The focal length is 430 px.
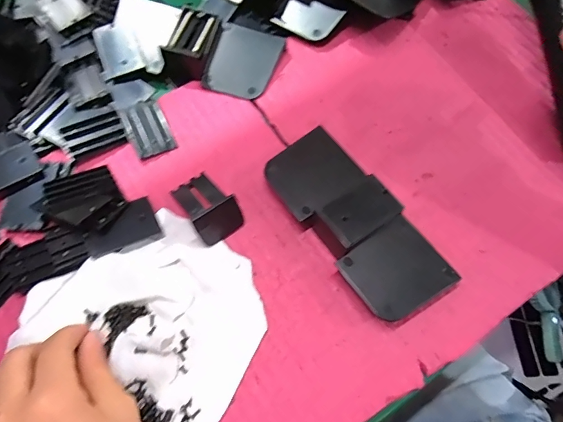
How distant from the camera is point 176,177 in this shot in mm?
366

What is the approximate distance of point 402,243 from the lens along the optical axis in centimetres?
32.3

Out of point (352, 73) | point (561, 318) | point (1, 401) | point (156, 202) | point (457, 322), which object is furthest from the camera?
point (561, 318)

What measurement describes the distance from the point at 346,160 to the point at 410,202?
0.07m

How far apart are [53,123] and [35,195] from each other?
0.07m

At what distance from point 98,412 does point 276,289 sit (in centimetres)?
14.3

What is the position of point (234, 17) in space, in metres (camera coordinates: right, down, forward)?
(-0.048, -0.201, 0.443)

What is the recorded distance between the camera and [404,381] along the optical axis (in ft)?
0.99

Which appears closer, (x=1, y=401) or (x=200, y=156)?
(x=1, y=401)

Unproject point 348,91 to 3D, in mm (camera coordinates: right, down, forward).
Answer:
(64, -113, 403)

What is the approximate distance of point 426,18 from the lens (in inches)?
17.46

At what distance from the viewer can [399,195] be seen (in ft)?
1.20

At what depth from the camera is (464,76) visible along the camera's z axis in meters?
0.41

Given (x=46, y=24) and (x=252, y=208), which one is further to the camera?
(x=46, y=24)

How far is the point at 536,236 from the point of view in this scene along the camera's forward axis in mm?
350

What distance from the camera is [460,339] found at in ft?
1.03

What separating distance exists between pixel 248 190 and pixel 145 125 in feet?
0.36

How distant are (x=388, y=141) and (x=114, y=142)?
0.24m

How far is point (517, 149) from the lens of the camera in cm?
38.3

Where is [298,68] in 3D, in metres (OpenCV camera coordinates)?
(0.017, -0.139, 0.415)

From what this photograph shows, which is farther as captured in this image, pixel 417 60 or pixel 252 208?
pixel 417 60

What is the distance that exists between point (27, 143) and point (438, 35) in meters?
0.40

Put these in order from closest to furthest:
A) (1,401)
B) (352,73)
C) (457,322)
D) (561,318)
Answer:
(1,401), (457,322), (352,73), (561,318)
